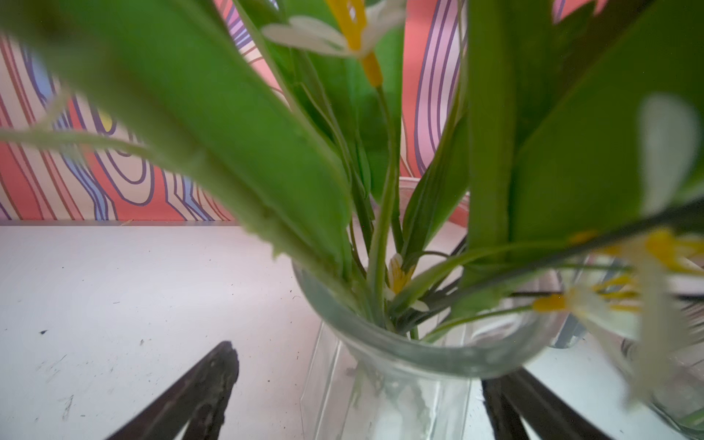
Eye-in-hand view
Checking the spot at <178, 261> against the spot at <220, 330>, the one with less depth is the spot at <220, 330>.
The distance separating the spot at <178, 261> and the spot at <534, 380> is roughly 36 centimeters.
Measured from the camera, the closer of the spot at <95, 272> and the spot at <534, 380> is the spot at <534, 380>.
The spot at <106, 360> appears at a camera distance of 21 centimeters.
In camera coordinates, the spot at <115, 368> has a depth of 21 centimeters.
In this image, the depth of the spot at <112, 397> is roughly 19 centimeters.
